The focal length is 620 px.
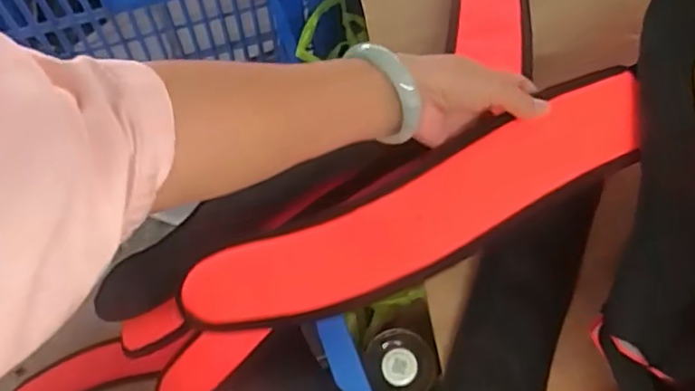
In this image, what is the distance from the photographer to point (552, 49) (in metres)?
0.647

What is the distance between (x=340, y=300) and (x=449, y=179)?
120mm

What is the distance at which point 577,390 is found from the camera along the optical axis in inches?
19.35

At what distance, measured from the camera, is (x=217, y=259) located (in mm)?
492

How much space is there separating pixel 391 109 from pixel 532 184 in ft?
0.403

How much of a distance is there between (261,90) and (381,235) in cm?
15.2

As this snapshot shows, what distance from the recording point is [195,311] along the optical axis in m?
0.485

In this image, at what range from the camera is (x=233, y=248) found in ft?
1.604

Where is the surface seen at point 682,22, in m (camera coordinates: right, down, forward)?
(0.333, -0.172, 0.612)

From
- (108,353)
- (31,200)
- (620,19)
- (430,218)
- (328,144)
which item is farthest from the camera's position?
(108,353)

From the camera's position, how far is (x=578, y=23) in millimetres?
662

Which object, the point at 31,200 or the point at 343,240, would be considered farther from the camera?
the point at 343,240

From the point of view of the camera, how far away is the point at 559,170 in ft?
1.506

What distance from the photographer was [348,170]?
21.63 inches

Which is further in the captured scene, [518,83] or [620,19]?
[620,19]

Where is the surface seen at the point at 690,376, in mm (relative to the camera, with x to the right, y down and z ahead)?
(256, 134, 459)

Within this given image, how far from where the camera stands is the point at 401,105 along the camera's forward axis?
0.424m

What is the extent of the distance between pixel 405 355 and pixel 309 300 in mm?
108

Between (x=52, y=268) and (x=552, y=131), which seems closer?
(x=52, y=268)

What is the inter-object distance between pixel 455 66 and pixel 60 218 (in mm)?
297

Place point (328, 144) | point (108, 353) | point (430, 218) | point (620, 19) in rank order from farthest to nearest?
point (108, 353)
point (620, 19)
point (430, 218)
point (328, 144)

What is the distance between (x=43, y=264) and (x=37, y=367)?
33.08 inches

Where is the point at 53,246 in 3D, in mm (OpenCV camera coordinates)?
(-114, 20, 240)
